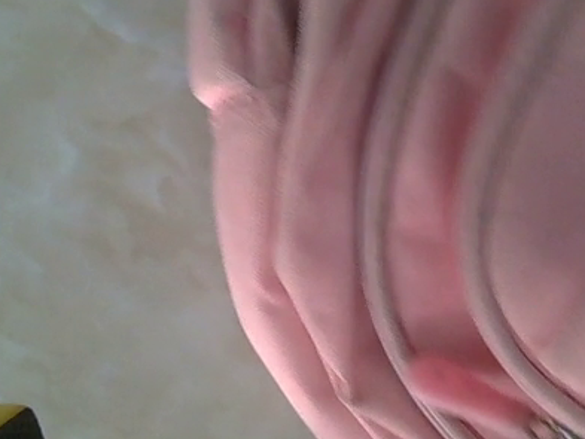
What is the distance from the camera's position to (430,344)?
0.471 feet

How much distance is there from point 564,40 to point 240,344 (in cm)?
13.2

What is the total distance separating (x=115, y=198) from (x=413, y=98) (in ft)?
0.348

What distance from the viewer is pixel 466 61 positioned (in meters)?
0.126

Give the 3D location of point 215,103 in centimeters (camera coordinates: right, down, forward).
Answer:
(-1.9, -2.9, 14.8)

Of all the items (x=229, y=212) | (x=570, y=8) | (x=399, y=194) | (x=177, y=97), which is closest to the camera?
(x=570, y=8)

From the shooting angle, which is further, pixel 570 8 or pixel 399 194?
pixel 399 194

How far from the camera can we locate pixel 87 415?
19.8 centimetres

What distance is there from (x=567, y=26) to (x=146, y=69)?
0.419ft

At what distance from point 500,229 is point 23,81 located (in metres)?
0.156

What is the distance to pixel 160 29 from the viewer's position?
189 millimetres

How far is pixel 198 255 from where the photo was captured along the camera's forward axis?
0.633 ft

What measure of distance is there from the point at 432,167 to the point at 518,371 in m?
0.049

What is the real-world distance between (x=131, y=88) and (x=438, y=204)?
0.357 feet

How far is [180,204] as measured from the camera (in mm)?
192

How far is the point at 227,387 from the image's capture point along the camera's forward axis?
0.640ft

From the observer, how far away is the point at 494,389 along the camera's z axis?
13.7cm

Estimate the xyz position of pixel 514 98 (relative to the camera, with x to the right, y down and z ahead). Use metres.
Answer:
(0.045, -0.024, 0.117)

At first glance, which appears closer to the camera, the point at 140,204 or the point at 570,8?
the point at 570,8

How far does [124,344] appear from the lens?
0.196 meters

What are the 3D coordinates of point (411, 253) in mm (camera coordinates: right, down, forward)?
(29, 8, 141)

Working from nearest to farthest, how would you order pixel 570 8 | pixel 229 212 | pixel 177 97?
pixel 570 8, pixel 229 212, pixel 177 97

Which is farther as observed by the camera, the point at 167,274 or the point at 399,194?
the point at 167,274
